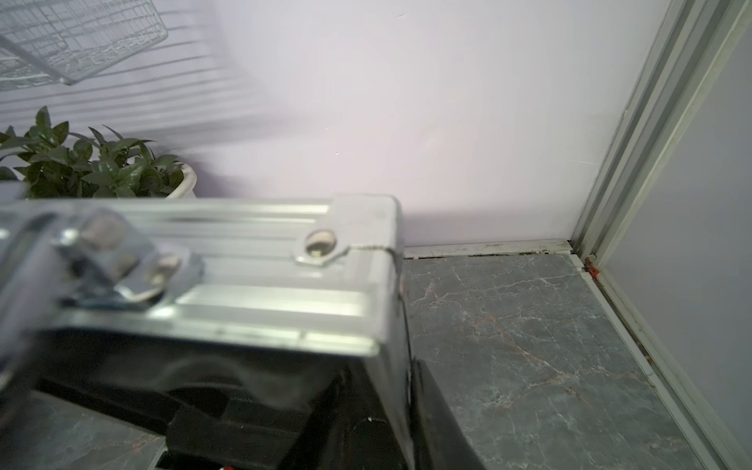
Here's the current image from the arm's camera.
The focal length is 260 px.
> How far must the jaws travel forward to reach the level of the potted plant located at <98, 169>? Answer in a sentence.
The along-axis distance from the fingertips to the potted plant located at <98, 169> works out to 7.0 inches.
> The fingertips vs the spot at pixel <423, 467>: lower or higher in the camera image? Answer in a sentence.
The fingertips are higher in the camera image.
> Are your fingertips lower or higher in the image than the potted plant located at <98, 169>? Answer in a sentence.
In the image, the fingertips appear lower than the potted plant located at <98, 169>.
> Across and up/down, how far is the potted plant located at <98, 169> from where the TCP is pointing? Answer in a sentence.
Aiming the tool tip at the potted plant located at <98, 169> without moving forward requires 10.3 inches to the left and 1.0 inches up.
